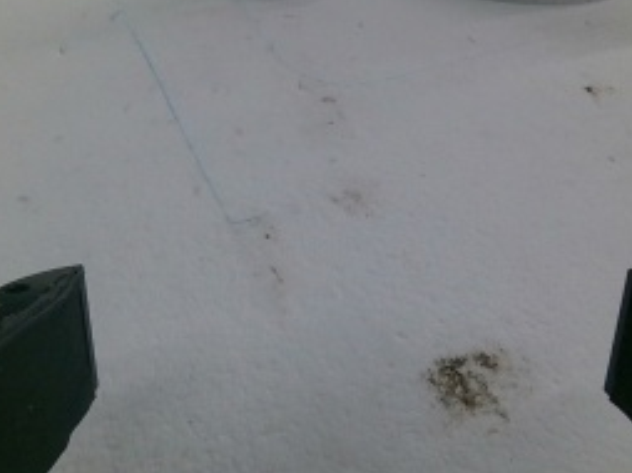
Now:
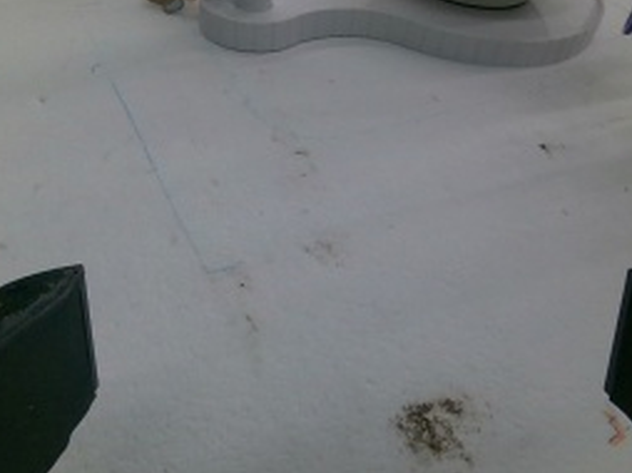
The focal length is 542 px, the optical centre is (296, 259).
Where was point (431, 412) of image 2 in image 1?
[465, 366]
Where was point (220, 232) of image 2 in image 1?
[244, 183]
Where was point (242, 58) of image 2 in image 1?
[266, 2]
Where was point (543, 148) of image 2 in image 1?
[589, 90]
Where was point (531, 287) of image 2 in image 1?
[573, 238]
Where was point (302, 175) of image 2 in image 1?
[329, 123]
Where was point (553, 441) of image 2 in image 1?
[595, 398]
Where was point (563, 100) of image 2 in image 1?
[612, 39]
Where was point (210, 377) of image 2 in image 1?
[234, 329]
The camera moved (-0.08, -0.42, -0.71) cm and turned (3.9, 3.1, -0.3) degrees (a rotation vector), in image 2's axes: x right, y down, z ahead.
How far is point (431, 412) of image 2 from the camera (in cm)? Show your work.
Match in image 1: (465, 366)
Lens distortion: small
Corrected for the turn = (465, 366) rotated by (-3.9, -3.1, 0.3) degrees = (435, 404)
Parallax in y = 404 - 412 = -8 px, too small to triangulate
Depth ~ 16.1 cm
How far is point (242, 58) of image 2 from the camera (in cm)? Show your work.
Match in image 1: (266, 2)
Lens distortion: small
Corrected for the turn = (266, 2) rotated by (-3.9, -3.1, 0.3) degrees = (239, 45)
Parallax in y = 45 - 58 = -13 px
Pixels from centre = 45 - 259 = -214 px
Depth = (focal length * move down - pixels from centre * move ahead) / parallax = (542 * (-0.42) - (-214) * (-0.71)) / (-13) = (-227.64 - 151.94) / (-13) = -379.58 / (-13) = 29.2 cm
